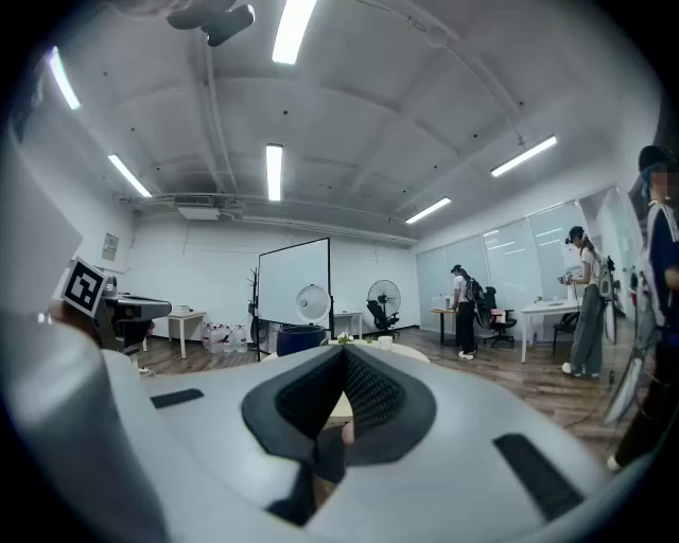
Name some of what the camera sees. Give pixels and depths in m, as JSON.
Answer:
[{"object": "cooker", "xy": [301, 339], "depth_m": 0.750}]

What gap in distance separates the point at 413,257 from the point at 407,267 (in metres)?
0.446

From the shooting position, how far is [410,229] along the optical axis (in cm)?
498.9

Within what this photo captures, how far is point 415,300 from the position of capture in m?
4.746

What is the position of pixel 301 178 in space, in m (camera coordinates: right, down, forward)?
(-0.991, -2.060, 3.325)

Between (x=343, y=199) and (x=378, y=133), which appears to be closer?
(x=378, y=133)

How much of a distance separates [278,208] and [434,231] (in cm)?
432.3

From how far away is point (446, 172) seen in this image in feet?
8.970

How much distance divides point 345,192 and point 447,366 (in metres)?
4.266

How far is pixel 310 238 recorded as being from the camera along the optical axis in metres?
4.003

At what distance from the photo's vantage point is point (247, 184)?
122.29 inches

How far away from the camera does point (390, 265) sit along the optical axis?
4.752 metres

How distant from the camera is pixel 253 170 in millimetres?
2741

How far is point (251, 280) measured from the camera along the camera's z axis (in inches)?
129.50

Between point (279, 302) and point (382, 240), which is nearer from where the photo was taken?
point (279, 302)

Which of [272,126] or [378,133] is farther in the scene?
[378,133]

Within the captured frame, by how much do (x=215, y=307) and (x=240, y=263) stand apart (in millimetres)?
1114

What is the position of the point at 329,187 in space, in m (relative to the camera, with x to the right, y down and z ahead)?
(-0.389, -2.025, 3.723)
